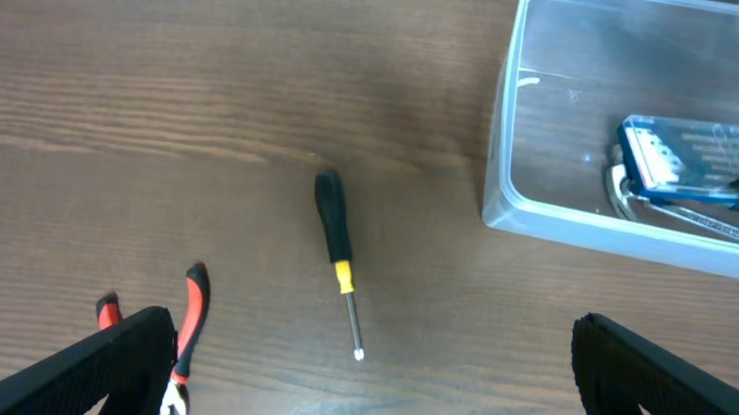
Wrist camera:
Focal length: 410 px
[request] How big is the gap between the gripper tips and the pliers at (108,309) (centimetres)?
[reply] 30.1 cm.
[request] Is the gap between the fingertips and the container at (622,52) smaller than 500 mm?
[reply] Yes.
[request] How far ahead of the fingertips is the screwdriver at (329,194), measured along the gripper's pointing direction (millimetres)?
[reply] 230 mm.
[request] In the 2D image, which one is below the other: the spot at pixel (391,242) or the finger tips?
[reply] The finger tips.
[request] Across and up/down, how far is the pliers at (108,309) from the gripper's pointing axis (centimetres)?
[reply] 20.3 cm left, 14.7 cm down.
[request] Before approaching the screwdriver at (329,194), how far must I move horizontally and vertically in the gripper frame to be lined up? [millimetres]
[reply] 37 mm left, 80 mm down.
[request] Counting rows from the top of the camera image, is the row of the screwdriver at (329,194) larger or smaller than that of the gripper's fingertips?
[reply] Smaller.
